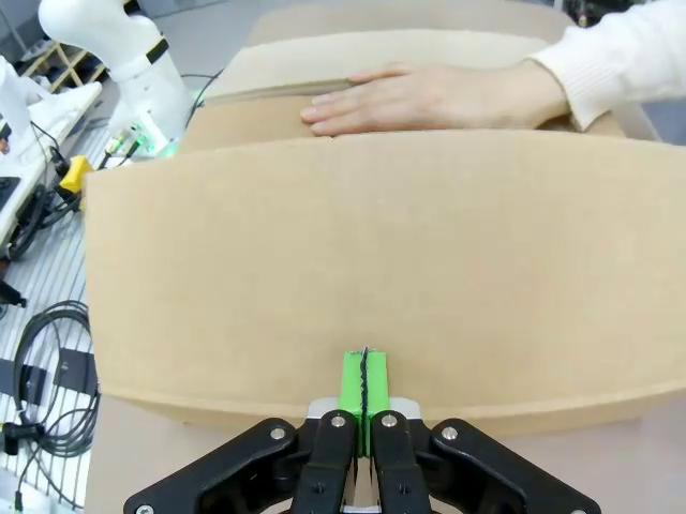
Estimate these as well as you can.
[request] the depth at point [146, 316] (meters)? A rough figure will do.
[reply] 0.17
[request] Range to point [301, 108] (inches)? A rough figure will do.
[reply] 11
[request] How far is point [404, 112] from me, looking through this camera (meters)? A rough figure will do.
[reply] 0.25
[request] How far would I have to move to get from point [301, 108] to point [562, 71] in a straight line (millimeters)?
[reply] 200
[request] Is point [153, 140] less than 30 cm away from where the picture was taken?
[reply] no
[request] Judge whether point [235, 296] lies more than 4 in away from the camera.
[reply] yes
